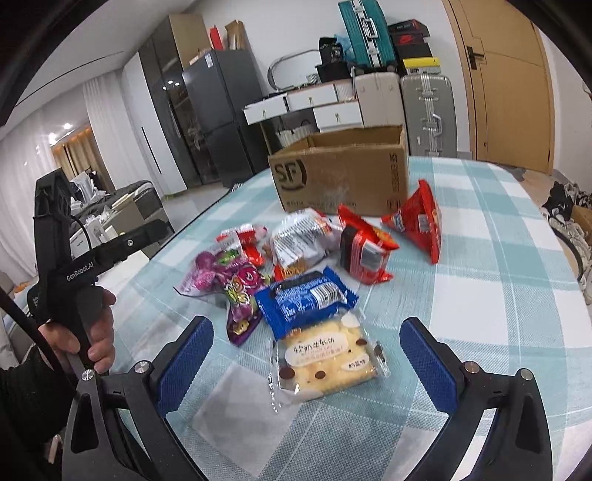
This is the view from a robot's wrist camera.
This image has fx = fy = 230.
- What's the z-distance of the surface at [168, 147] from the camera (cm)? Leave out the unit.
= 244.0
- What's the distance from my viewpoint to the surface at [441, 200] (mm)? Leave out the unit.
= 319
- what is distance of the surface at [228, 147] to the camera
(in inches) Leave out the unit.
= 80.3
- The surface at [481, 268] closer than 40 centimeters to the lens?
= yes
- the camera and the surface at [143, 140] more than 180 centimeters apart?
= yes
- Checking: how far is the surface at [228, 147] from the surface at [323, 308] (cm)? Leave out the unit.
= 232.4
